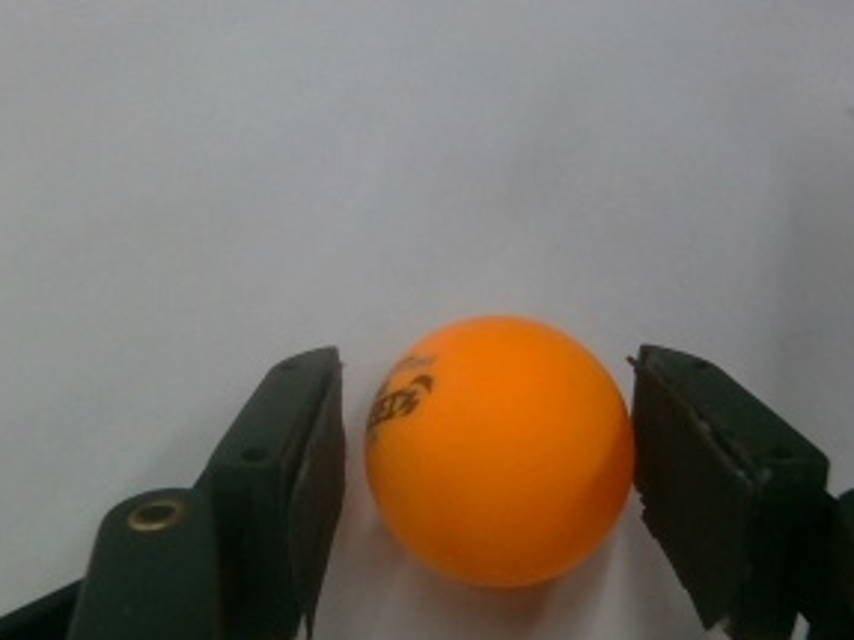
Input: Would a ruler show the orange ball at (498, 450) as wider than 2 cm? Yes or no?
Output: Yes
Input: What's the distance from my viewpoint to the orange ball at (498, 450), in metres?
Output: 0.071 m
